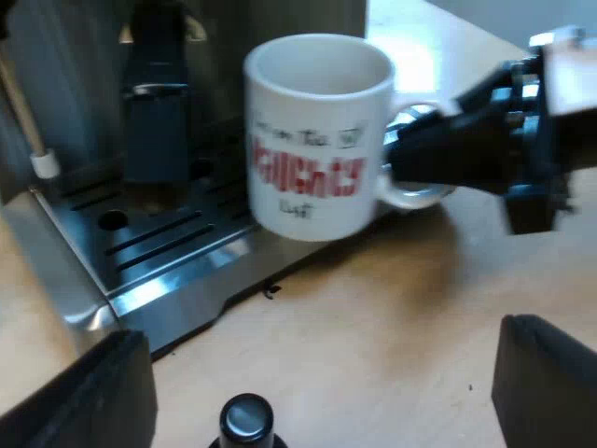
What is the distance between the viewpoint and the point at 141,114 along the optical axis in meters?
0.199

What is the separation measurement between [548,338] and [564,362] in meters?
0.010

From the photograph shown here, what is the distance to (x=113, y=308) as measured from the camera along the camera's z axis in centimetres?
31.1

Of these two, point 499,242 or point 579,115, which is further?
point 499,242

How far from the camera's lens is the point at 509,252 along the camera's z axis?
1.448ft

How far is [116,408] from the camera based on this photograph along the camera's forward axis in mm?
98

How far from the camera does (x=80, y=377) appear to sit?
9.3 centimetres

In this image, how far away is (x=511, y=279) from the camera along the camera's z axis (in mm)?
422

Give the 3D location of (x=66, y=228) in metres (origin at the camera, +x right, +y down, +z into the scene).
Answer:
(-0.146, -0.006, 0.348)

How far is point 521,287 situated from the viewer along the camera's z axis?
1.368 feet

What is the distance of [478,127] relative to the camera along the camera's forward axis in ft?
0.914

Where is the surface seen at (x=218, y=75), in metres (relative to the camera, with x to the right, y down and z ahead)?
(-0.063, -0.118, 0.410)

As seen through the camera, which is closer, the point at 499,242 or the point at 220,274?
the point at 220,274

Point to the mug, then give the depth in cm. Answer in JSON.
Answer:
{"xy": [317, 140], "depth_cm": 28.9}

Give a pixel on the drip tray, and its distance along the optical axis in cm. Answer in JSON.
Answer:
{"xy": [159, 238], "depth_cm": 34.7}

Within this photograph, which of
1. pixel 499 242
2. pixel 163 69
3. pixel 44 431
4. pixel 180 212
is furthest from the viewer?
pixel 499 242

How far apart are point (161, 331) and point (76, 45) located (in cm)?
17.4

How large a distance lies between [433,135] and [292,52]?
0.098m

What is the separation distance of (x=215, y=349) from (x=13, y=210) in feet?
0.513
